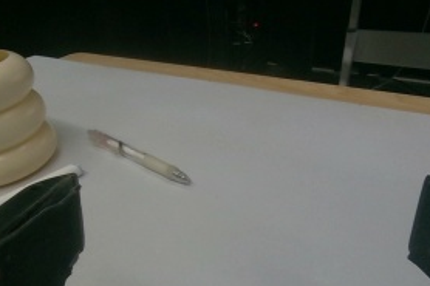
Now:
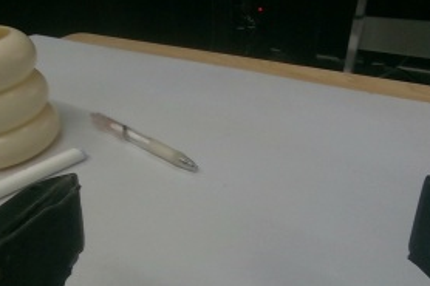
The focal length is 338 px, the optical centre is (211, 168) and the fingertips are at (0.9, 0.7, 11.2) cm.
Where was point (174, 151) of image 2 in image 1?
[167, 165]
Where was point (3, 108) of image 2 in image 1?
[2, 128]
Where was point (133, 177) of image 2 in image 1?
[129, 190]
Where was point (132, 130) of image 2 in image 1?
[127, 146]
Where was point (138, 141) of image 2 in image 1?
[133, 156]
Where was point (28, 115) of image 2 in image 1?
[26, 133]
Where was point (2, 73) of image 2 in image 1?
[0, 94]
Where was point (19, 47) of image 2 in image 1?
[17, 69]
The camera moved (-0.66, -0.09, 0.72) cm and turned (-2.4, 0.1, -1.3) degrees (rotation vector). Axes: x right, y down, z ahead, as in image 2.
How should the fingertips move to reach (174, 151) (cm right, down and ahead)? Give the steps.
Same point in image 1: (167, 165)
Lens distortion: small
Corrected for the turn = (167, 165) rotated by (2.4, -0.1, 1.3) degrees = (167, 150)
Disparity in x = 167 - 174 = -7 px, too small to triangulate
Depth ≈ 28.0 cm
Right of the camera = (x - centre x) × depth / focal length = (174 - 211) × 28.0 / 338 = -3.1 cm
Down from the camera = (y - centre y) × depth / focal length = (151 - 168) × 28.0 / 338 = -1.4 cm
From the fingertips = (right, down, depth) - fingertips = (-3.1, -1.4, 28.0) - (0.9, 0.7, 11.2) = (-4.0, -2.1, 16.8) cm
Is that point where the fingertips would close? no
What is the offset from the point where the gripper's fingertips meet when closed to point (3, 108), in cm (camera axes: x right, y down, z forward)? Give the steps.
Same point in image 1: (2, 128)
Lens distortion: small
Corrected for the turn = (2, 128) rotated by (2.4, -0.1, 1.3) degrees = (1, 109)
Disparity in x = 1 - 3 = -2 px, too small to triangulate
Depth ≈ 26.1 cm
Right of the camera = (x - centre x) × depth / focal length = (3 - 211) × 26.1 / 338 = -16.1 cm
Down from the camera = (y - centre y) × depth / focal length = (108 - 168) × 26.1 / 338 = -4.6 cm
From the fingertips = (right, down, depth) - fingertips = (-16.1, -4.6, 26.1) - (0.9, 0.7, 11.2) = (-17.0, -5.3, 14.9) cm
Is that point where the fingertips would close? no
